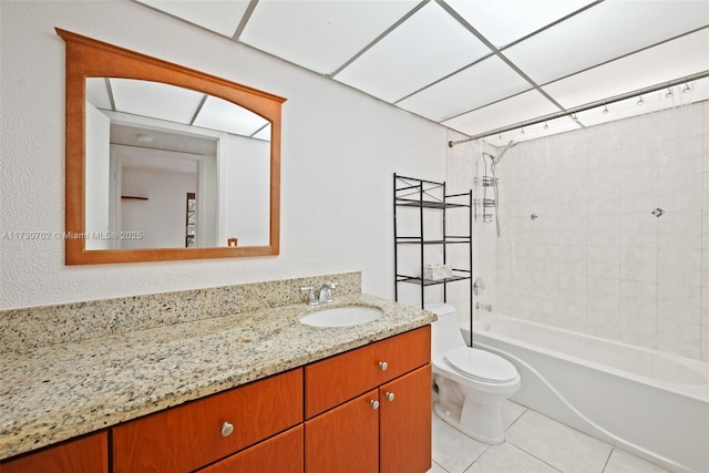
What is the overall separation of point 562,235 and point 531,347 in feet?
3.43

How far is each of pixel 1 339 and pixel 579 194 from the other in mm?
3398

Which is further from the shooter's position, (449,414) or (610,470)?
(449,414)

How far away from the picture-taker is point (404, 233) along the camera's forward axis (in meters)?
2.13

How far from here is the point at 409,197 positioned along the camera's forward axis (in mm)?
2148

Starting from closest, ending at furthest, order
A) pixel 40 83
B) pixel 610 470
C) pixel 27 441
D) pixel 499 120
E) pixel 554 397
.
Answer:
pixel 27 441, pixel 40 83, pixel 610 470, pixel 554 397, pixel 499 120

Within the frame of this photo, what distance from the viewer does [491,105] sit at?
2.04 metres

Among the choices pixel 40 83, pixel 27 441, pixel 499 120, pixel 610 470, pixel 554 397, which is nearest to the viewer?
pixel 27 441

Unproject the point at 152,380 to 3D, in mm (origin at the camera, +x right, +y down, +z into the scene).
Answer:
(-520, 371, 737)

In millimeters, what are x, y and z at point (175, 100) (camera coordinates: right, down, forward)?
(-776, -591, 1242)

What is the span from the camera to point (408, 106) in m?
2.05

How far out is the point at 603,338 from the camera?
224cm

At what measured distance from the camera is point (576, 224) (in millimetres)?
2402

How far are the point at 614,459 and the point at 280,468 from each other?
74.3 inches

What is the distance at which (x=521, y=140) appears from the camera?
98.5 inches

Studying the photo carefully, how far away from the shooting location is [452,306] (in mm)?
2373

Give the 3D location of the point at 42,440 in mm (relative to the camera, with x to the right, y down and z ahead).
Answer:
(-616, 403, 565)

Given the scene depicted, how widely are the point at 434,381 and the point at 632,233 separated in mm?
1829

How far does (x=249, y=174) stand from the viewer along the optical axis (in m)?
1.45

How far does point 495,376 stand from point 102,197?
2132 mm

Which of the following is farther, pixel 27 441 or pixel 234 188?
pixel 234 188

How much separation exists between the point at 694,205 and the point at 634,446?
1454mm

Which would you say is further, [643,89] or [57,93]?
[643,89]
